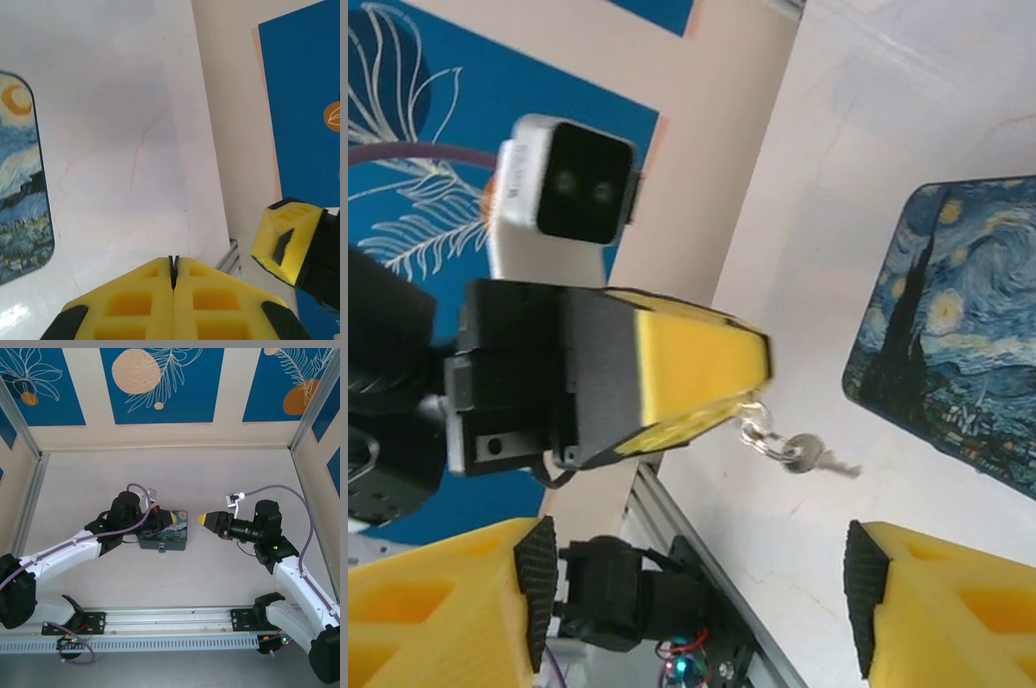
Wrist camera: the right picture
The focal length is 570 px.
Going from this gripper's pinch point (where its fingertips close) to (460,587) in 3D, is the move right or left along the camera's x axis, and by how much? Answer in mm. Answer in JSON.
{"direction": "left", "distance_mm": 30}

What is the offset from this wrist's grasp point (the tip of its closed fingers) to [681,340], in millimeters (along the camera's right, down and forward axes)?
(-5, -35, 71)

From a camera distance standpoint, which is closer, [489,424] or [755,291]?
[489,424]

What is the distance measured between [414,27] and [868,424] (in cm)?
68.9

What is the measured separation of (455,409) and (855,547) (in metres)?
0.14

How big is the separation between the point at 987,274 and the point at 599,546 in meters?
0.40

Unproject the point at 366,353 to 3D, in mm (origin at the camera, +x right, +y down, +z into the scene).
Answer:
(-133, 4, 228)

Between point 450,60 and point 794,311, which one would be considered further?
point 450,60

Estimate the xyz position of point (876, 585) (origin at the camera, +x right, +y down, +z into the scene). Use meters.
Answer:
(0.026, 0.034, 0.080)

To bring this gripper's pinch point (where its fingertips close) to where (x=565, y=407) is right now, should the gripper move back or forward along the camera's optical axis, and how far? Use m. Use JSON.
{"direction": "forward", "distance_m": 0.106}

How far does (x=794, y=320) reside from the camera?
55.1 centimetres

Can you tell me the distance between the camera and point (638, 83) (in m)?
0.76

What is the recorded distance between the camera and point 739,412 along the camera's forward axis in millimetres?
184

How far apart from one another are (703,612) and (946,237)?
16.22 inches

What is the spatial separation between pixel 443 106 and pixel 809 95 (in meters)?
0.45

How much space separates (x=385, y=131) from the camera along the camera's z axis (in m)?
0.68

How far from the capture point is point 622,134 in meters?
0.77

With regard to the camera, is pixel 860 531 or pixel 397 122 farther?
pixel 397 122

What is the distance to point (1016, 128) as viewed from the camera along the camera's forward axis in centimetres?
35.9

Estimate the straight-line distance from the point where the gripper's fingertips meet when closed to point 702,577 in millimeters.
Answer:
507

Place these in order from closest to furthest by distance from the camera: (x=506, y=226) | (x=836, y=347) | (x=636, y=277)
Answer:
(x=506, y=226), (x=836, y=347), (x=636, y=277)

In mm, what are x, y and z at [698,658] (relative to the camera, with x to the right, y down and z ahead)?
(6, 296, 526)

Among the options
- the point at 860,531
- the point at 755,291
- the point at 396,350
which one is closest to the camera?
the point at 860,531

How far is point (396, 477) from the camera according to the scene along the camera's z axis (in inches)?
10.66

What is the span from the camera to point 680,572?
570 millimetres

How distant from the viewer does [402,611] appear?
0.07 meters

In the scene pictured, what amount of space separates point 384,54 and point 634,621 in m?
0.69
